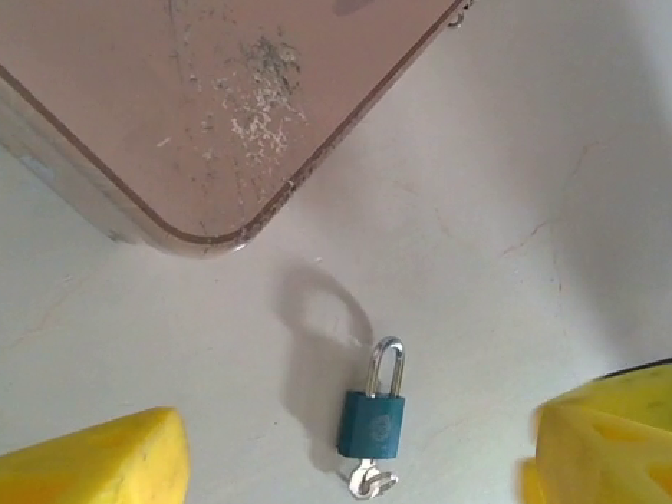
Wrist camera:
Range to the point at (464, 455)? (Unit: inches) Answer in a sentence.
The camera is 10.2 inches from the point at (464, 455).
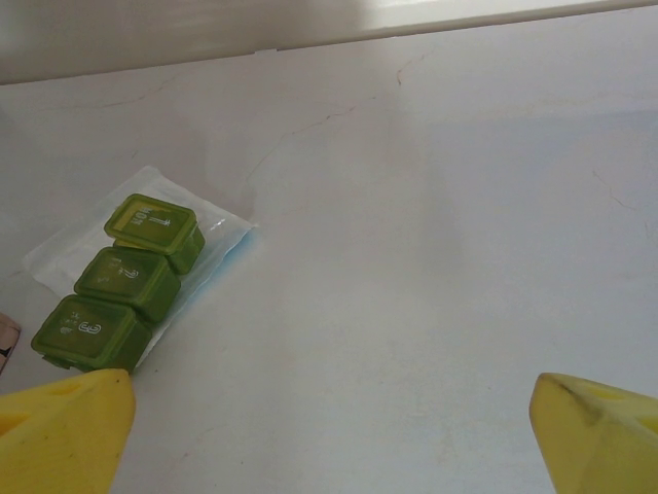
Range to the point at (369, 36)? (Unit: inches) Answer in a sentence.
The camera is 15.1 inches from the point at (369, 36).
